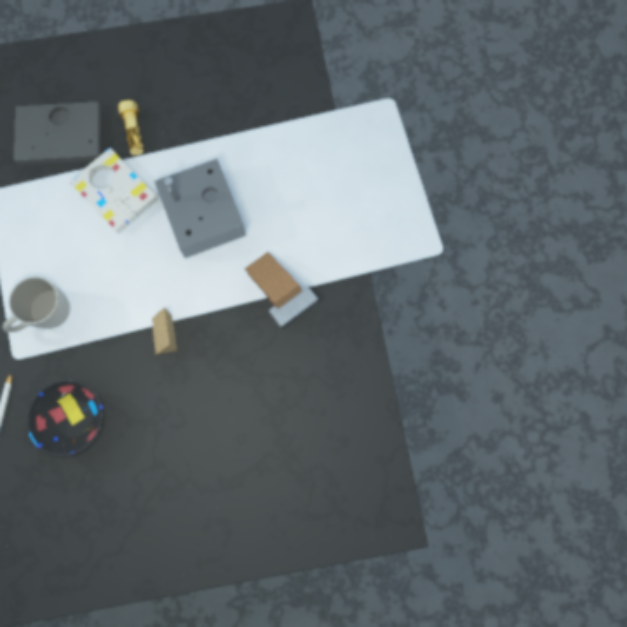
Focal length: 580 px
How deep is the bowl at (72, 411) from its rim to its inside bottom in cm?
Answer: 4
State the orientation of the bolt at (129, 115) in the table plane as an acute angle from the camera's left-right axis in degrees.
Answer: 76
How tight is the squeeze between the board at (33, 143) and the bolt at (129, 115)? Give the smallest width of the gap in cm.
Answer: 3
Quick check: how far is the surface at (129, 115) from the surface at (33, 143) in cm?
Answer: 16
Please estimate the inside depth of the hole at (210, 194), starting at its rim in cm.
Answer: 1
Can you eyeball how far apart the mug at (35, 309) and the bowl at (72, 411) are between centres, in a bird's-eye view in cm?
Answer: 17
